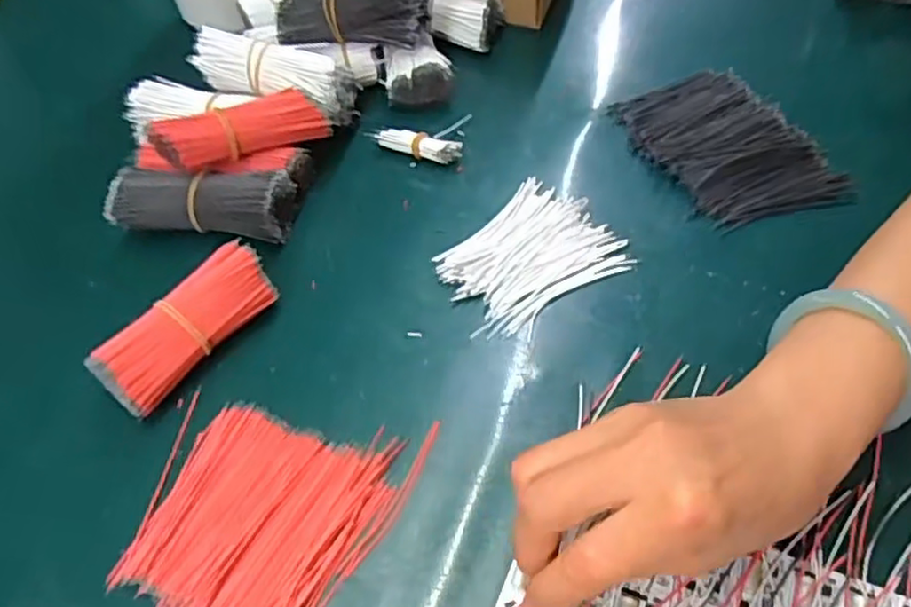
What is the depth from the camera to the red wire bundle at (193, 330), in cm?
32.9
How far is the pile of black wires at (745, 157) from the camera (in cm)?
42.0
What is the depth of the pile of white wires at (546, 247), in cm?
37.9
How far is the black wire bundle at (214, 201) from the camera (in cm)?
37.7
